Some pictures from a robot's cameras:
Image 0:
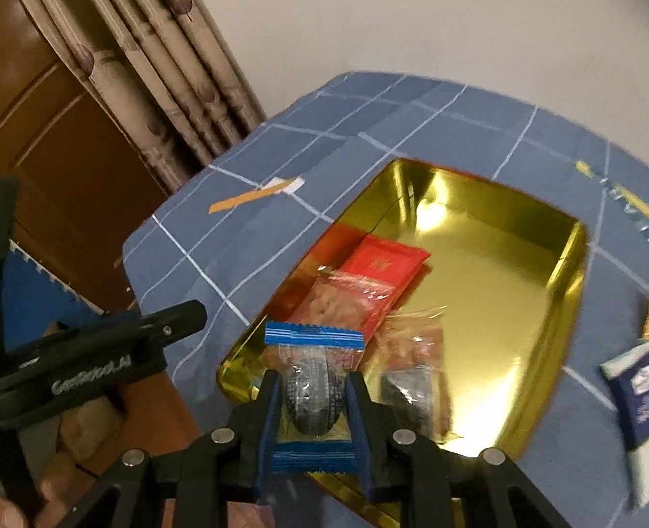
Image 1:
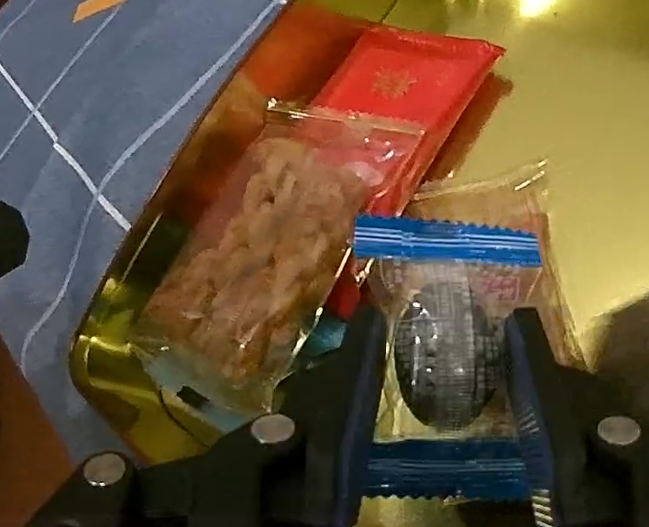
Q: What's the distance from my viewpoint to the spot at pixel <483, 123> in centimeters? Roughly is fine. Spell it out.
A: Nineteen centimetres
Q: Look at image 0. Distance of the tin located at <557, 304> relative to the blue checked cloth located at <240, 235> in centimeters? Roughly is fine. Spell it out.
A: Thirty centimetres
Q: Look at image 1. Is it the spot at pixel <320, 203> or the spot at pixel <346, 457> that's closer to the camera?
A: The spot at pixel <346, 457>
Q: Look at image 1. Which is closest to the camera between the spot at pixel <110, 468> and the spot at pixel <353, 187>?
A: The spot at pixel <110, 468>
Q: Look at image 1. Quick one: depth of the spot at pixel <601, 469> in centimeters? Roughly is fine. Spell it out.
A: Seven centimetres
